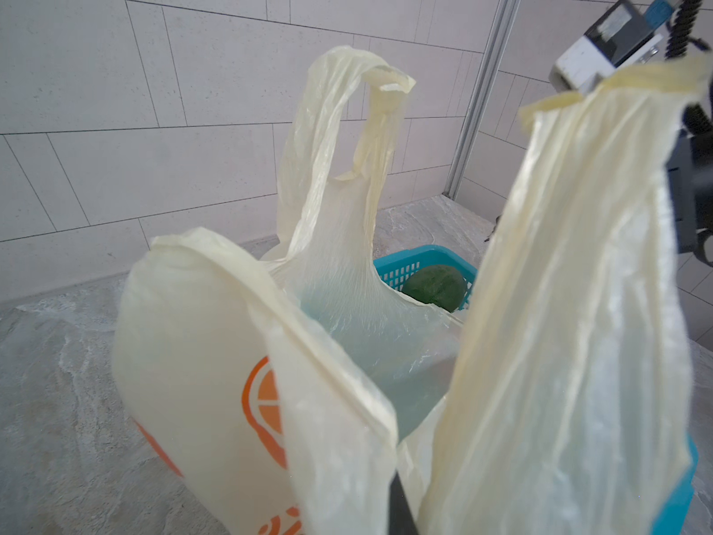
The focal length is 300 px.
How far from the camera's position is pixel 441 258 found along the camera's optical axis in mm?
511

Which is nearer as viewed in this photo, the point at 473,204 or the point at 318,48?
the point at 318,48

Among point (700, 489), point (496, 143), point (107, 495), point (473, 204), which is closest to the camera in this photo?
point (107, 495)

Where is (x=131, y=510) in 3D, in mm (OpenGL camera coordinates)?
(-198, -201, -267)

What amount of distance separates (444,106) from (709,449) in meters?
0.727

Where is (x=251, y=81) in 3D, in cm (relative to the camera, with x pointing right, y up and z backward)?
(-15.8, 26.3, -47.0)

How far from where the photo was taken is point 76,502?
269 millimetres

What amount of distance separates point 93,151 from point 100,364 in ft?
0.846

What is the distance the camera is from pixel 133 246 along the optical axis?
1.641 feet

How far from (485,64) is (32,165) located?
82.9 centimetres

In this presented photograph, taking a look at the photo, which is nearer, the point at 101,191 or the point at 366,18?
the point at 101,191

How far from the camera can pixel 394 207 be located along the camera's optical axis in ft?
2.529

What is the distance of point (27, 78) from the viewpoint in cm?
35.7

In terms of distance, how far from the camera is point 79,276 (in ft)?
1.561

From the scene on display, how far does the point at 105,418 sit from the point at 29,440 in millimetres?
61

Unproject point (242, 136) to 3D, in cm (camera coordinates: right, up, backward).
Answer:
(-18.4, 19.9, -50.5)

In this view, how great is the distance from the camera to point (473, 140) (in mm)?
787

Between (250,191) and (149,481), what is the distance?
0.419 meters

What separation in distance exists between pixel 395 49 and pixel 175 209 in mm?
474

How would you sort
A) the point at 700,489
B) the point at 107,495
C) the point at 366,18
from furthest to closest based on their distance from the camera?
the point at 366,18 → the point at 700,489 → the point at 107,495

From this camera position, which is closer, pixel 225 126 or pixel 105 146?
pixel 105 146

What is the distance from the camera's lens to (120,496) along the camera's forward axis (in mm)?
274

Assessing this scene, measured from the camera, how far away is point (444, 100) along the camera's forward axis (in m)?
0.697
